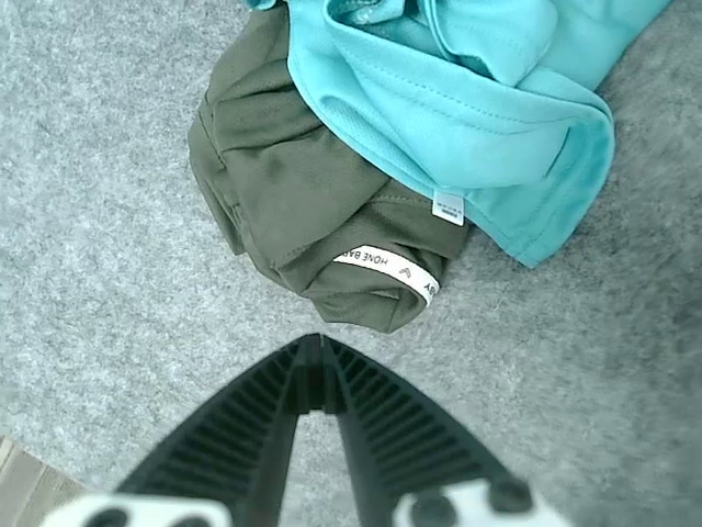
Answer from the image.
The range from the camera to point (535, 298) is 24 centimeters.
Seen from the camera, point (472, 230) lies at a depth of 24 centimeters.
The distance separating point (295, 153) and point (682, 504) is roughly 25 centimeters.
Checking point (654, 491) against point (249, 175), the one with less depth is point (249, 175).
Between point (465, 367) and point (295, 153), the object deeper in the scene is point (465, 367).
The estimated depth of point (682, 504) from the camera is 24 centimeters.
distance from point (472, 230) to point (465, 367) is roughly 7 centimeters
